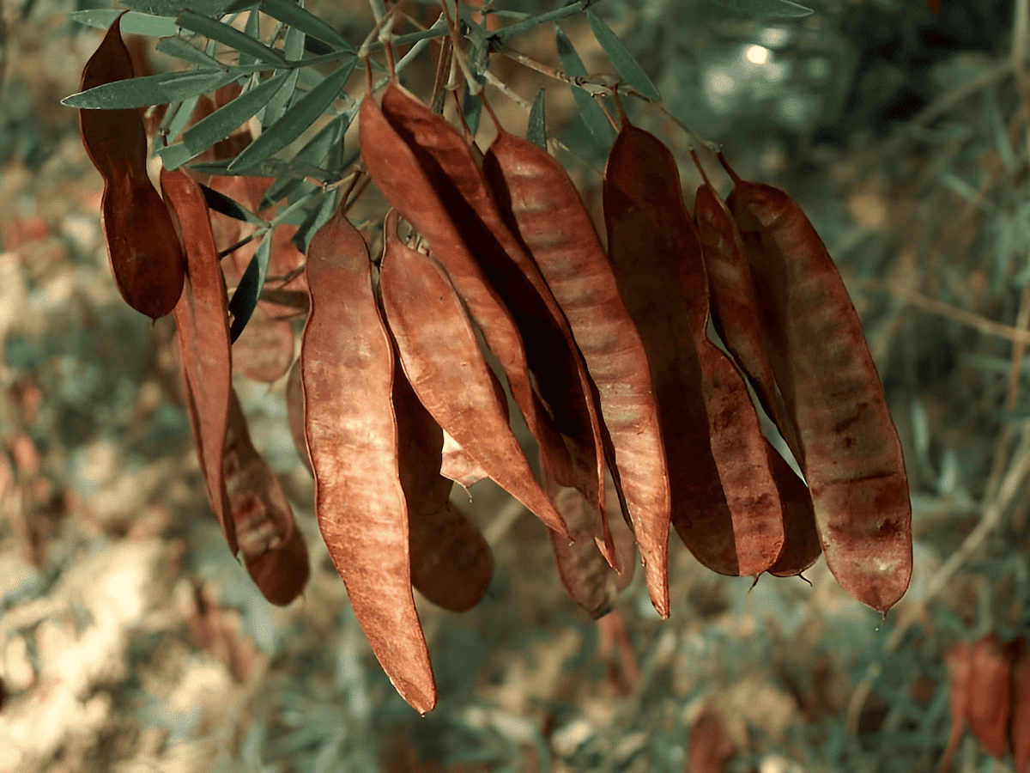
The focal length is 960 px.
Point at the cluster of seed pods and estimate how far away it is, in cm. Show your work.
Pixel: (558, 371)
Edges: (125, 297), (892, 433)
Apparent span = √((892 - 125)² + (433 - 297)²) = 779 px
Physical span ≈ 16.2 cm
Depth = focal length · physical span / apparent span = 960 · 16.2 / 779 = 20.0 cm
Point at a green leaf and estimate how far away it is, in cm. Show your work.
Pixel: (149, 88)
Edges: (61, 103), (238, 76)
Apparent span = √((238 - 61)² + (103 - 76)²) = 179 px
Physical span ≈ 3.7 cm
Depth = focal length · physical span / apparent span = 960 · 3.7 / 179 = 19.8 cm
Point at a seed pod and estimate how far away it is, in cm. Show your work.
Pixel: (359, 455)
Edges: (325, 225), (421, 711)
Apparent span = √((421 - 325)² + (711 - 225)²) = 495 px
Physical span ≈ 9.5 cm
Depth = focal length · physical span / apparent span = 960 · 9.5 / 495 = 18.4 cm
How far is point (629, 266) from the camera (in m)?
0.202
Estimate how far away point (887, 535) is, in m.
0.212
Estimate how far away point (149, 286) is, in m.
0.200
